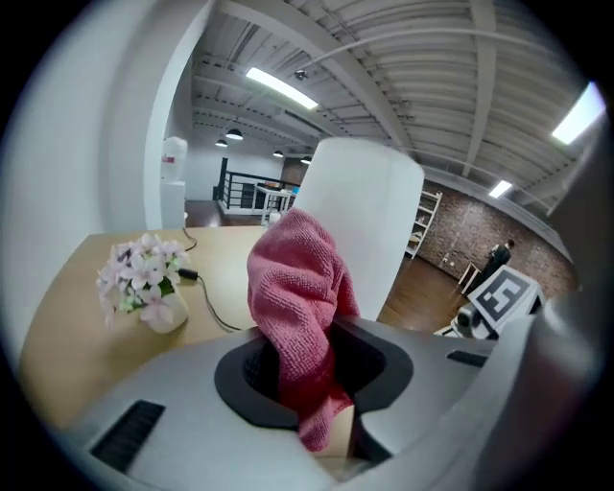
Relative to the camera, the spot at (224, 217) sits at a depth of 10 ft.
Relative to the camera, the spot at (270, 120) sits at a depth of 12 ft.
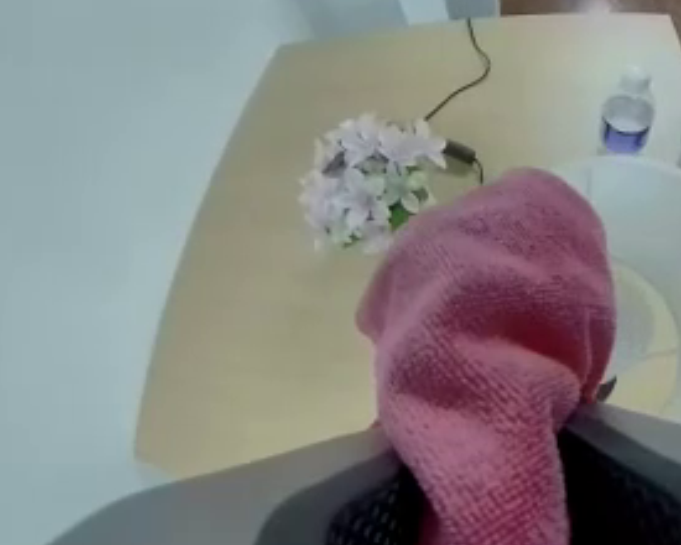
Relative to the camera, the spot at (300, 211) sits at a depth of 2 ft.
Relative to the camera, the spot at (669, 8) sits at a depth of 4 ft.
